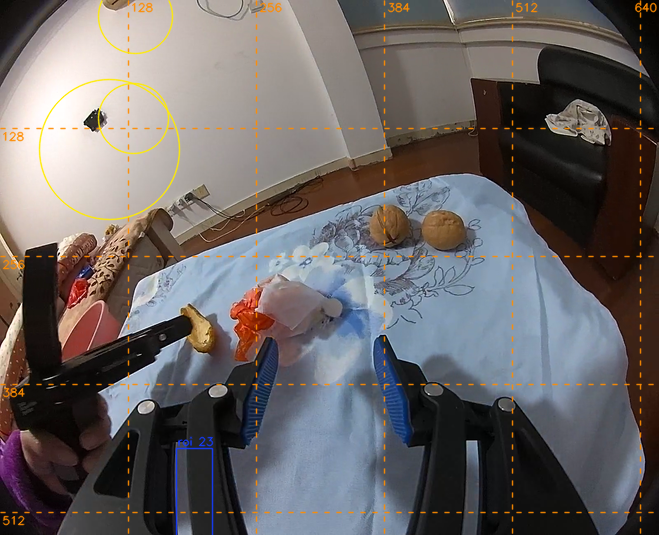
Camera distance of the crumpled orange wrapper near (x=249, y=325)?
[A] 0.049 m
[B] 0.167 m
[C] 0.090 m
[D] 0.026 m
[B]
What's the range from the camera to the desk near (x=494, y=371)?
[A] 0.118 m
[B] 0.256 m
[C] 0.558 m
[A]
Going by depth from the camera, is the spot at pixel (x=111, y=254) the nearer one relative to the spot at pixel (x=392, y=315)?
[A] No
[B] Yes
[A]
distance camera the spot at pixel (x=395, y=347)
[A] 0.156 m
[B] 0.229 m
[A]
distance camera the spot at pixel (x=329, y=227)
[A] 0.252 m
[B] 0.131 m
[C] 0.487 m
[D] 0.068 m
[A]
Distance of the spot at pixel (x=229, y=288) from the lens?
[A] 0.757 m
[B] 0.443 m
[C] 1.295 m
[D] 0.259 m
[D]
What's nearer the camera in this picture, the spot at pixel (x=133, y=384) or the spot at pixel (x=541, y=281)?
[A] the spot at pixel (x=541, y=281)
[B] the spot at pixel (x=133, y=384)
[A]
